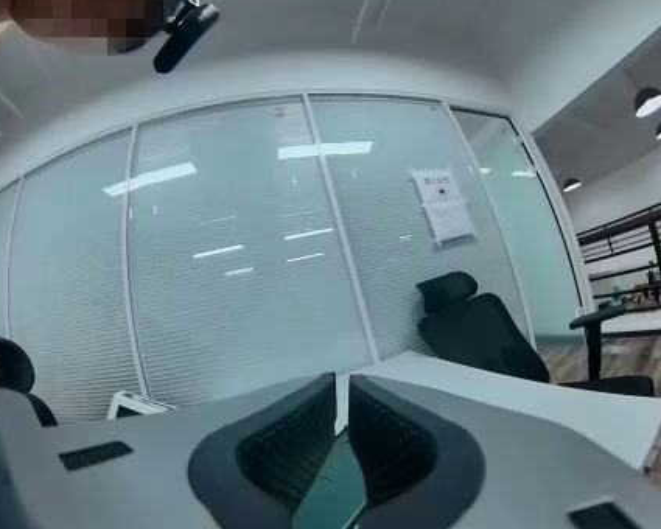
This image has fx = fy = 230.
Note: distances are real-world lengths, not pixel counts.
The distance from the spot at column 257, row 91 to the spot at column 420, row 136 is 120 centimeters.
The direct distance between the spot at column 344, row 59 and the spot at column 545, row 173 works out to 222 centimeters.
Taking depth into account, the spot at column 268, row 321 and the spot at column 490, row 151 are 220 centimeters apart.
The distance from the camera to the spot at column 420, row 136 is 149 centimeters.
Looking through the camera, the spot at column 257, row 91 is about 136 centimeters away.
From where the picture was taken, the spot at column 280, row 367 is about 108 centimeters away.
In camera coordinates, the spot at column 344, row 59 has a depth of 156 centimeters.
